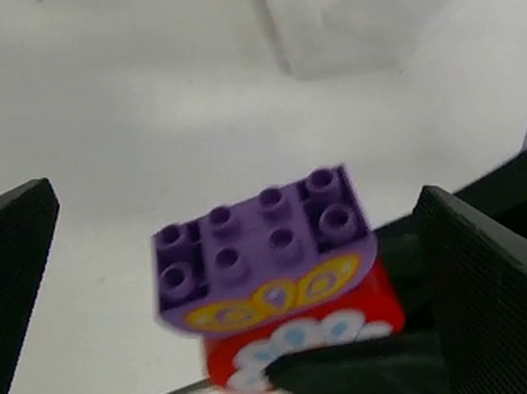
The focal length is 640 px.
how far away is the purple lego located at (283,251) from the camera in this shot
Approx. 6.7 inches.
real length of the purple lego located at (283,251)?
Approx. 2.4 inches.
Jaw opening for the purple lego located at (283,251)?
Approx. 1.4 inches.
